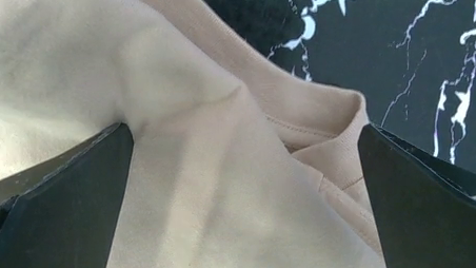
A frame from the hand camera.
The camera is separated from the beige cloth at [35, 49] by 11.2 centimetres.
Horizontally, the beige cloth at [35, 49] is offset from the gripper to the left.
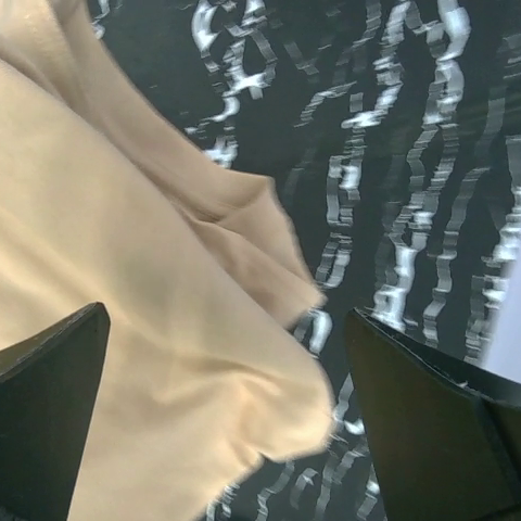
The camera is separated from the beige cloth at [38, 194] by 14.2 centimetres.
Horizontally, the beige cloth at [38, 194] is offset from the gripper to the left.
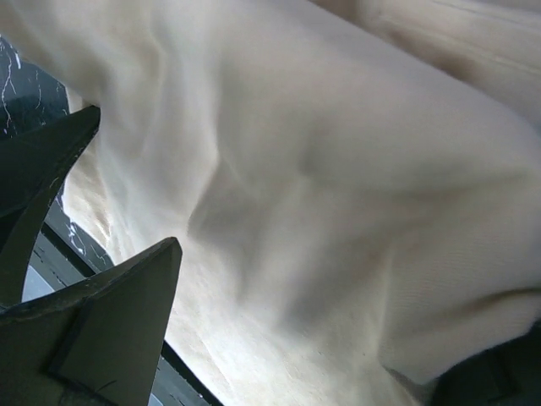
The camera is separated from the beige cloth at [348, 196] by 11.2 centimetres.
Horizontally, the beige cloth at [348, 196] is offset from the gripper to the right.
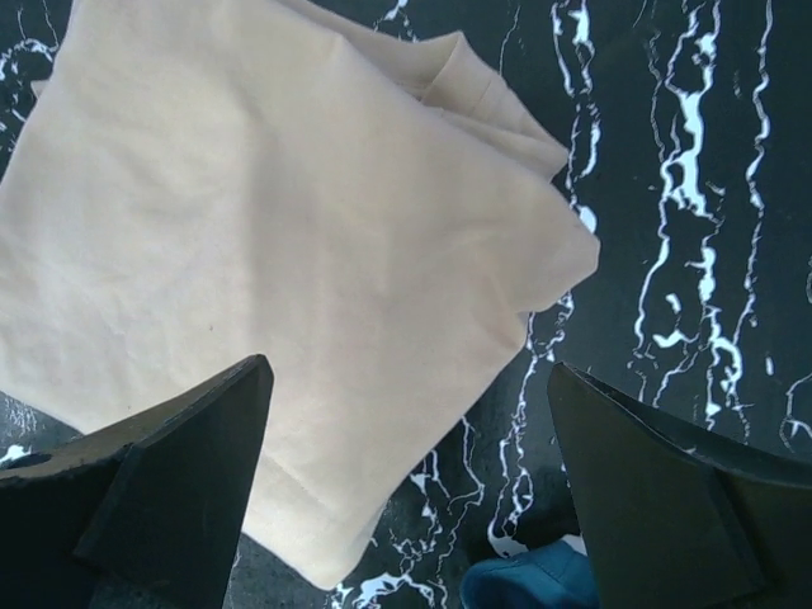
The camera is separated from the beige cloth at [300, 187] by 22.1 centimetres.
Horizontally, the beige cloth at [300, 187] is offset from the gripper to the left.
